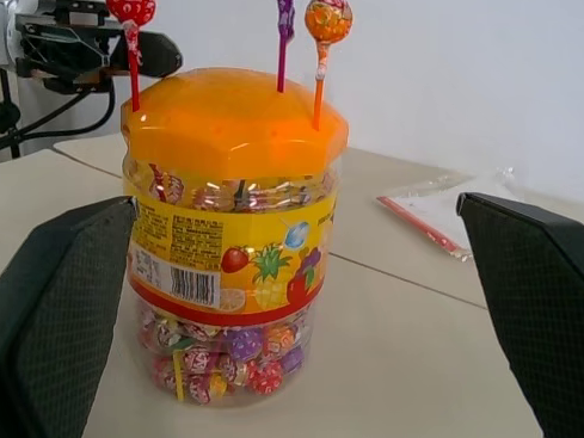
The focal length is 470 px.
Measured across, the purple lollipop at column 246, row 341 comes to 18 millimetres.
